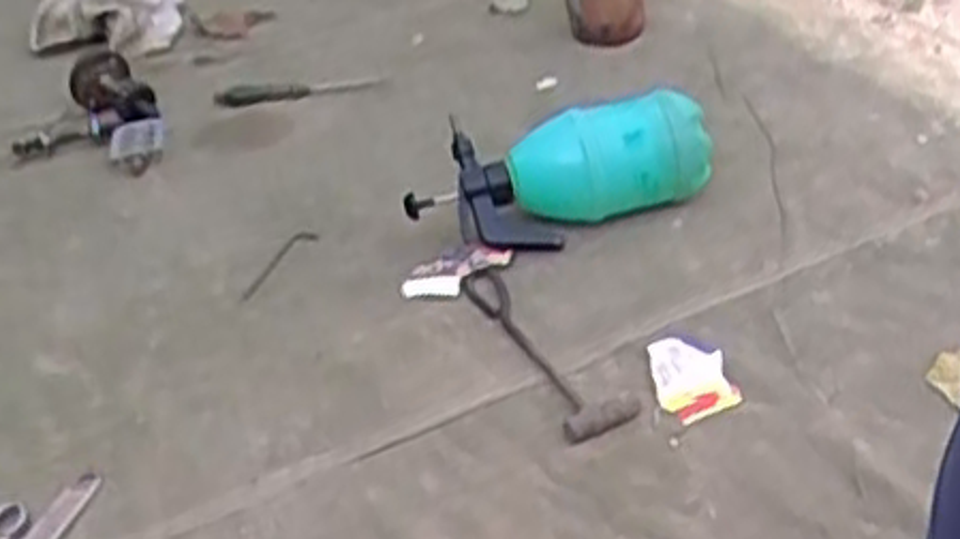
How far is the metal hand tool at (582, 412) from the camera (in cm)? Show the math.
Opposite edges: (462, 277), (623, 425)
Real span across the line of sight ≈ 20.2 cm
Span in pixels = sqrt((623 - 462)^2 + (425 - 277)^2) = 219 px
Focal length ≈ 1260 px
Depth = focal length * real span / span in pixels = 1260 * 20.2 / 219 = 116.2 cm
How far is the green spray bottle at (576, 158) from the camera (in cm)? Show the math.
Opposite edges: (403, 199), (713, 154)
Real span across the line of sight ≈ 30.8 cm
Span in pixels = sqrt((713 - 403)^2 + (199 - 154)^2) = 313 px
Depth = focal length * real span / span in pixels = 1260 * 30.8 / 313 = 124.0 cm
